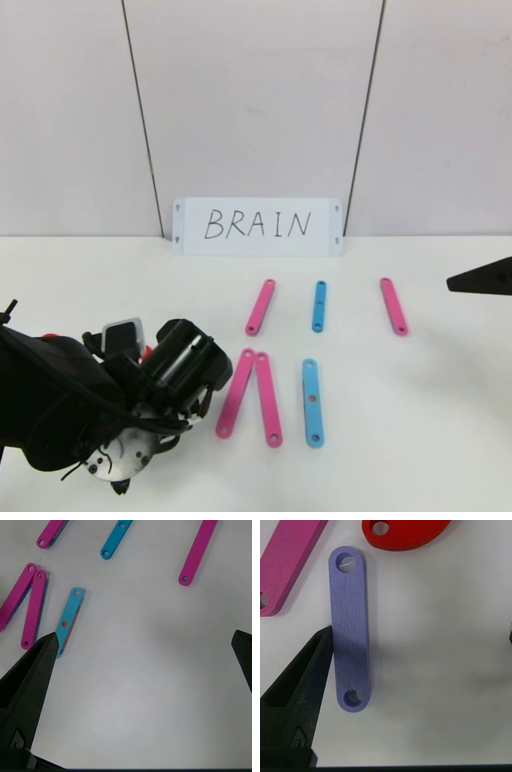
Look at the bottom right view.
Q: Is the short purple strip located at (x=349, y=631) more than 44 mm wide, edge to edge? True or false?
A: false
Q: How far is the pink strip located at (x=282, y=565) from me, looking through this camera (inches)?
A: Looks like 5 in.
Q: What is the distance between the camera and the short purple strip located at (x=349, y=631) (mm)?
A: I'd say 120 mm.
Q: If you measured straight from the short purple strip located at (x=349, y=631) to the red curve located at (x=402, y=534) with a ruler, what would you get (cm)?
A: Close to 6 cm.
